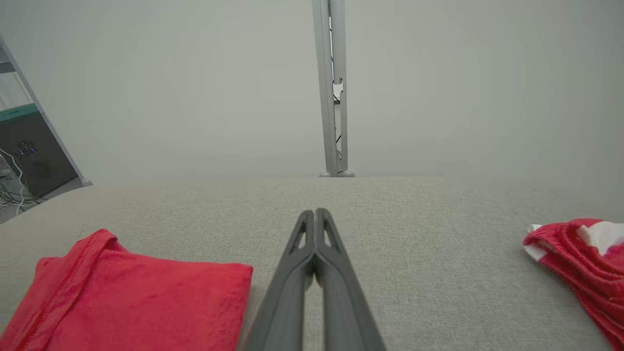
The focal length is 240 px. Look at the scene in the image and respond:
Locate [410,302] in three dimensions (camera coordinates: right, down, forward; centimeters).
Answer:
(8.8, 9.6, 21.1)

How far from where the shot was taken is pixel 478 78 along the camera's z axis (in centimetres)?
56.7

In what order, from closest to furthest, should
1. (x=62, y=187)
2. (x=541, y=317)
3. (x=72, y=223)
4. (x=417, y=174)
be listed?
(x=541, y=317) → (x=72, y=223) → (x=417, y=174) → (x=62, y=187)

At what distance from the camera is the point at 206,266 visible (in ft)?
0.710

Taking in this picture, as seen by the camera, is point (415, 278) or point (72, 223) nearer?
point (415, 278)

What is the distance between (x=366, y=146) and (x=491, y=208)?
1.399ft

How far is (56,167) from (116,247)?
1.720 m

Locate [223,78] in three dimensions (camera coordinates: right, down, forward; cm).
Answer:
(-24.8, -32.5, 67.5)

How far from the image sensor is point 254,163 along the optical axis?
2.581 ft

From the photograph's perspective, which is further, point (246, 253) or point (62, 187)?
point (62, 187)

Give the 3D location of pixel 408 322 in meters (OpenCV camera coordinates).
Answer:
(0.080, 0.106, 0.196)

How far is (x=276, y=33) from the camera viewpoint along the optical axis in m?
0.602

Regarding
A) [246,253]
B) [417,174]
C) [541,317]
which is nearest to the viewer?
[541,317]

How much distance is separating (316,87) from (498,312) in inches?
24.08

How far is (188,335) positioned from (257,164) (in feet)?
2.138

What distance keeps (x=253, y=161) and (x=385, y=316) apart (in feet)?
2.193

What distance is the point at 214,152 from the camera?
0.793m

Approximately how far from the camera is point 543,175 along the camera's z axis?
2.097 ft

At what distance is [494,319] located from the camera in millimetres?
192

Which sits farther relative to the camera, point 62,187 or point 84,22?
point 62,187

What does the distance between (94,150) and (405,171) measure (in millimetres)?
1100

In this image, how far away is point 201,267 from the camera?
21.6 cm

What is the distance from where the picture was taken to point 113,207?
1.453ft
